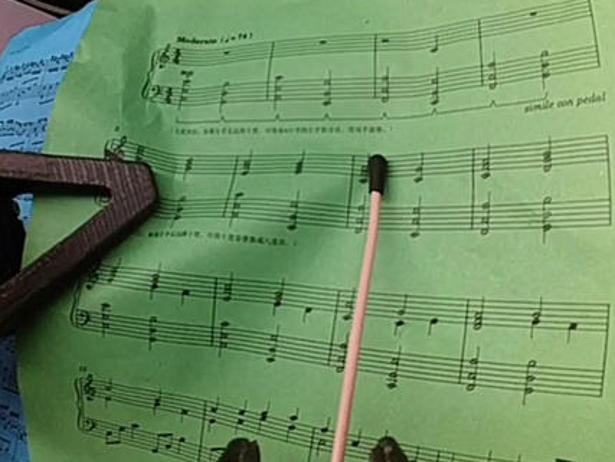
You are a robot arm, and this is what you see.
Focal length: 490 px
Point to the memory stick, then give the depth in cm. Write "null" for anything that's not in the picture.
null
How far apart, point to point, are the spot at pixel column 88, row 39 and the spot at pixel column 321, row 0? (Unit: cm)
8.9
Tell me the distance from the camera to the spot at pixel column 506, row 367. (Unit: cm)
11.5
